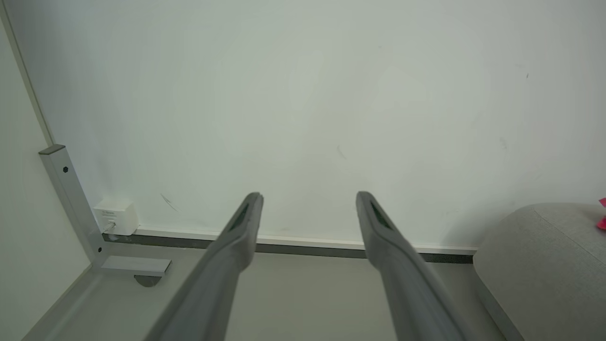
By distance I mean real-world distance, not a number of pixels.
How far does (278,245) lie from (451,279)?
57.4 centimetres

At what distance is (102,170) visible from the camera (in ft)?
2.002

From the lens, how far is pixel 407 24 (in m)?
0.460

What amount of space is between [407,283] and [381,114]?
1.776 ft

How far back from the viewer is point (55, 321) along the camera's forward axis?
466 millimetres

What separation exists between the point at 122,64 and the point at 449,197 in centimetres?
89.7

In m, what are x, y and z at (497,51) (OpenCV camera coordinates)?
(0.424, -0.282, 0.482)

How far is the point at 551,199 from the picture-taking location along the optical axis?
0.670 meters

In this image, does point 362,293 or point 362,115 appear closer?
point 362,115

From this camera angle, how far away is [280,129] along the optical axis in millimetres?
562

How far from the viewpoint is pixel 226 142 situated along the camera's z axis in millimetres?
576

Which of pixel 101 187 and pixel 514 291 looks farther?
pixel 101 187

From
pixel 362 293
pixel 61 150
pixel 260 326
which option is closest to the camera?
pixel 61 150

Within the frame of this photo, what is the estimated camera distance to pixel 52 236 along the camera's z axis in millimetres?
446

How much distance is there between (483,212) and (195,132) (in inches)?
33.65

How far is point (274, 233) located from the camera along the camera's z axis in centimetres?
72.5

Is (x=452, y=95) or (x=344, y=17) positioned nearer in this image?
(x=344, y=17)

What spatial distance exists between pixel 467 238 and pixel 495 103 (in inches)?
17.28

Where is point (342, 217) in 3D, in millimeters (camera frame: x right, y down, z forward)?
(119, 111, 698)

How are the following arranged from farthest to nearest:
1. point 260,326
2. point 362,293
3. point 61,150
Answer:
point 362,293, point 260,326, point 61,150

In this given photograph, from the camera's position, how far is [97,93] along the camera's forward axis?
1.698 ft

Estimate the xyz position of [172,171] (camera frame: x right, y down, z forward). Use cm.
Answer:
(-35.0, -2.5, 61.4)

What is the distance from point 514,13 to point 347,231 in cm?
65.3
